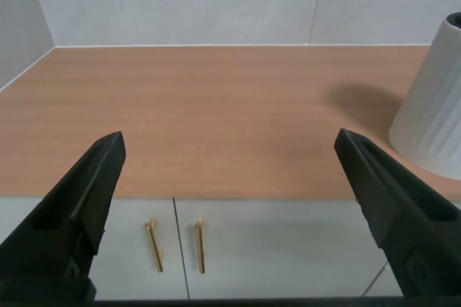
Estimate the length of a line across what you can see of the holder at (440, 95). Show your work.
Real size ≈ 21.2 cm
Edge pixels: (440, 27), (440, 175)
Apparent size = 175 − 27 = 148 px
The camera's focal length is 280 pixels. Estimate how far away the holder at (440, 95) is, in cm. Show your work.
Depth = focal length × real size / apparent size = 280 × 21.2 / 148 = 40.1 cm
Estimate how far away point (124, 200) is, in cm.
41.5
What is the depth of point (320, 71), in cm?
73.1
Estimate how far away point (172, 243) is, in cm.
51.2
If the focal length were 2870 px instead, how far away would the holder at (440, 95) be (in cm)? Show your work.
Depth = focal length × real size / apparent size = 2870 × 21.2 / 148 = 411.1 cm
